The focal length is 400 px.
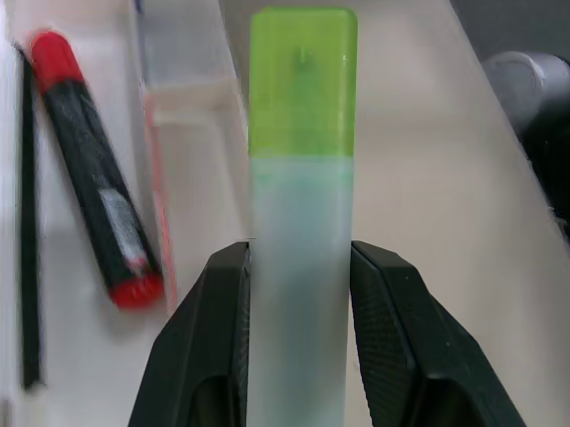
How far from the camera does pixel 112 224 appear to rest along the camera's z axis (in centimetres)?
14.3

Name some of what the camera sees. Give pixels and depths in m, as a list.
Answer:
- green marker [298,234]: 0.090 m

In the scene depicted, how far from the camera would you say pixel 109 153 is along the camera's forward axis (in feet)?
0.51

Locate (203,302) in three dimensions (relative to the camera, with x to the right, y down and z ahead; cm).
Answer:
(-1.4, 1.6, 6.9)

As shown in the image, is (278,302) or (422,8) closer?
(278,302)

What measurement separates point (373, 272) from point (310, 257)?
1.8cm

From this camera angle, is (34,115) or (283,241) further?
(34,115)

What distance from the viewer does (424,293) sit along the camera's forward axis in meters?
0.07

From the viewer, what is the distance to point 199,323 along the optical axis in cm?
6.5

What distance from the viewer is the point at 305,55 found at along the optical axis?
0.09 m

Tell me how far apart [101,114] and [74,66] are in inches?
0.88

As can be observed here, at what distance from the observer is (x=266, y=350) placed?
0.300ft

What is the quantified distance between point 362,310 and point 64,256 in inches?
4.62

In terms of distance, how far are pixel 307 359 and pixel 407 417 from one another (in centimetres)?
3.3

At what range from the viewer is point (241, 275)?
7.4 cm

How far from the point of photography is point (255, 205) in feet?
0.30

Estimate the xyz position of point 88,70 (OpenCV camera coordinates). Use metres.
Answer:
(-0.088, -0.064, 0.176)

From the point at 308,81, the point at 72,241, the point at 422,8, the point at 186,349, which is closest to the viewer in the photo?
the point at 186,349
